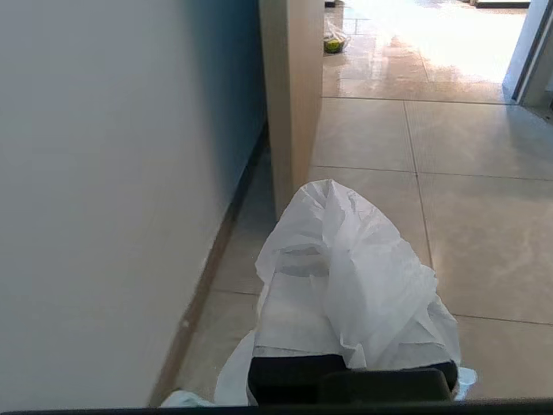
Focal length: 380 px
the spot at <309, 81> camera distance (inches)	47.8
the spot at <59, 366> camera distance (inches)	19.2
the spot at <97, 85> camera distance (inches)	20.5
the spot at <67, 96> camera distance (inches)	18.4
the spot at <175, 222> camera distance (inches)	31.6
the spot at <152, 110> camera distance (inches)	26.6
